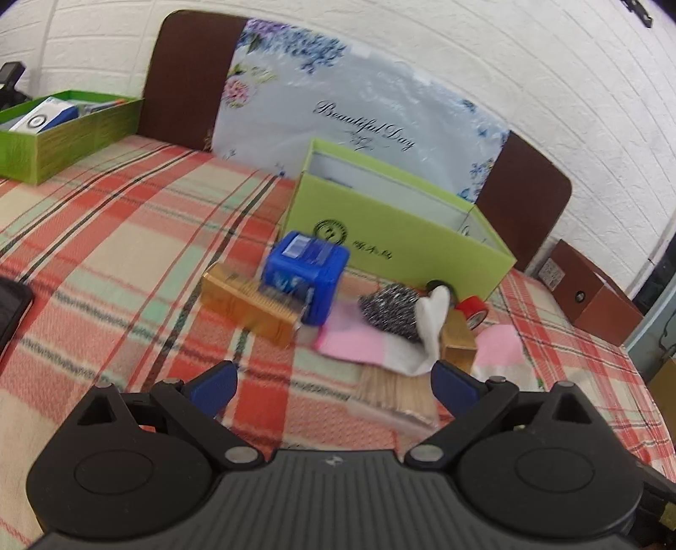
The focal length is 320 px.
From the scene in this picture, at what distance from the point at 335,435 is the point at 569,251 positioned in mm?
641

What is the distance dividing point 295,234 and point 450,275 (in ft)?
0.640

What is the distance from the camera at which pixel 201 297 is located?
0.764ft

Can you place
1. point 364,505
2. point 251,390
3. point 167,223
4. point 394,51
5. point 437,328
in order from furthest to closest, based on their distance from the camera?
point 394,51
point 167,223
point 437,328
point 251,390
point 364,505

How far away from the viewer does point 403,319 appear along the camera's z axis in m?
0.261

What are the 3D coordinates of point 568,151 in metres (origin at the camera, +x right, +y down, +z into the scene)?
(0.482, -0.277, 0.467)

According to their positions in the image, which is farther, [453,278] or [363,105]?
[363,105]

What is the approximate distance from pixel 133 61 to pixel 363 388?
25.85 inches

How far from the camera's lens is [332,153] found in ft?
1.367

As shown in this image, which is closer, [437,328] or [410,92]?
[437,328]

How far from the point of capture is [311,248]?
0.256m

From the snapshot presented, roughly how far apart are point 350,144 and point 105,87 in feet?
1.688

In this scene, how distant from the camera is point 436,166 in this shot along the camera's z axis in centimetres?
49.4

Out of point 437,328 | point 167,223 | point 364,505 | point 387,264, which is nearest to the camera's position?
point 364,505

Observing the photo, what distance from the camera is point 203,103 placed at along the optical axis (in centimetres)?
43.4

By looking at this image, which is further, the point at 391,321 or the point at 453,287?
the point at 453,287

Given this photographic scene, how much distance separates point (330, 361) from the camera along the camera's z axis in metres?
0.243

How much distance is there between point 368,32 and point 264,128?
240mm

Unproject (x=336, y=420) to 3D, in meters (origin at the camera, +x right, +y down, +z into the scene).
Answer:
(0.002, 0.091, 0.201)

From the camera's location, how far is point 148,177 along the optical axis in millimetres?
346

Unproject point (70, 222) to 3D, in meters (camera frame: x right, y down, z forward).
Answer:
(-0.270, -0.066, 0.233)

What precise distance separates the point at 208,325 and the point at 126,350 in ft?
0.220

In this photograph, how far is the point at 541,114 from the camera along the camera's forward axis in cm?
43.3
